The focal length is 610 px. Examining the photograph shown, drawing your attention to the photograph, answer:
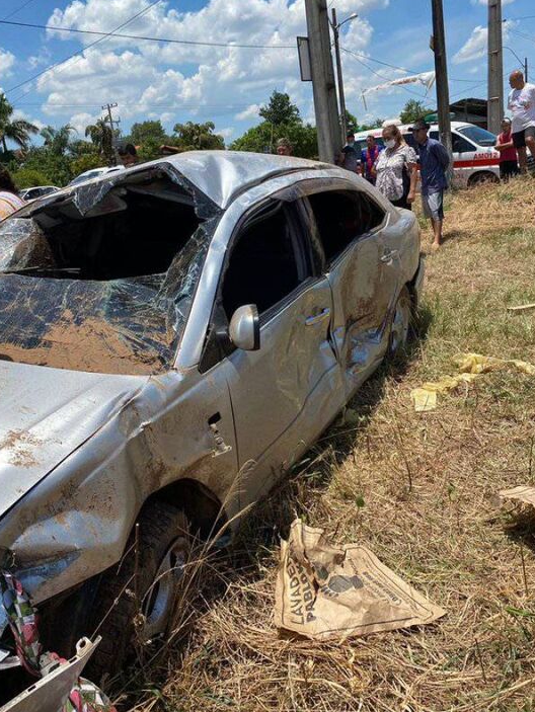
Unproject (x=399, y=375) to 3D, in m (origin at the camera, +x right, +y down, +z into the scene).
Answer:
(0.97, 0.14, 4.53)

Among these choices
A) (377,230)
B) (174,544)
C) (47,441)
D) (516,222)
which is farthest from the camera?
(516,222)

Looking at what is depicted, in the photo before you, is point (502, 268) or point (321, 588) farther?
point (502, 268)

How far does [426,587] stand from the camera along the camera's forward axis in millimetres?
2474

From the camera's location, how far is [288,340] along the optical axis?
115 inches

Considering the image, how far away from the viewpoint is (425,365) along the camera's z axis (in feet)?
15.1

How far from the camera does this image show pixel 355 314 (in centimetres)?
377

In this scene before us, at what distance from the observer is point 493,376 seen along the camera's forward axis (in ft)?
13.7

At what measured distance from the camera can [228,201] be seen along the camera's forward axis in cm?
287

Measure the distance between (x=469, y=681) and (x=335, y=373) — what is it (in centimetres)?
168

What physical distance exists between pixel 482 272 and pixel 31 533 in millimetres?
6505

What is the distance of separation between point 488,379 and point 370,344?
86 centimetres

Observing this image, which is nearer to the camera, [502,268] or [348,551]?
[348,551]

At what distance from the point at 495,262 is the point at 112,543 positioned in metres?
6.80

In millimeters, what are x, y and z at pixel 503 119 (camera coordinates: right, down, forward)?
(6601, -6647, 17068)

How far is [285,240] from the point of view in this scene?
10.8 feet

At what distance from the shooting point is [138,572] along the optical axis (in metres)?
2.02

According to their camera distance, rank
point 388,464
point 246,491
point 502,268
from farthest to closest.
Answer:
1. point 502,268
2. point 388,464
3. point 246,491

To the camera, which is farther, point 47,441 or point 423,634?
point 423,634

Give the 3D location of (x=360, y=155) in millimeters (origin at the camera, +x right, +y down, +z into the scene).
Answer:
(2384, -5161, 15643)

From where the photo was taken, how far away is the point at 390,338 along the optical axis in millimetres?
4482

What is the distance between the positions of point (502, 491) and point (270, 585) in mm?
1140

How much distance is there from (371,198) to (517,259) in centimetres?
389
